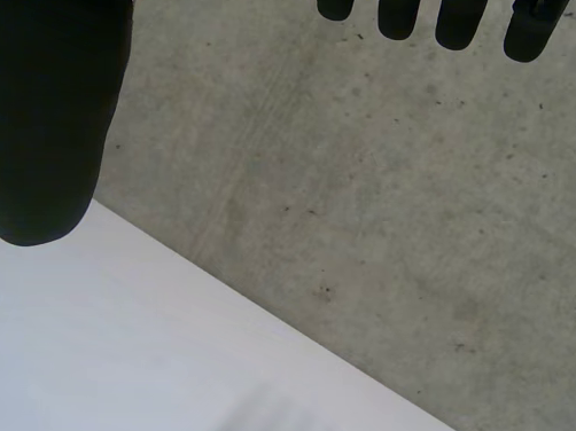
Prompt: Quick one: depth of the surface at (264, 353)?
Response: Its depth is about 576 millimeters.

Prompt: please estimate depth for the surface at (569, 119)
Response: I'd say 562 millimeters.

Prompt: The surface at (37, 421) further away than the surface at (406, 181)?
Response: no

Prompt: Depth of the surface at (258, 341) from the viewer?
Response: It's about 597 millimeters away.

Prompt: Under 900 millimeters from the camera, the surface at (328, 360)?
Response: yes

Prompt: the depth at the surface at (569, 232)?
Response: The camera is 571 millimeters from the surface at (569, 232).

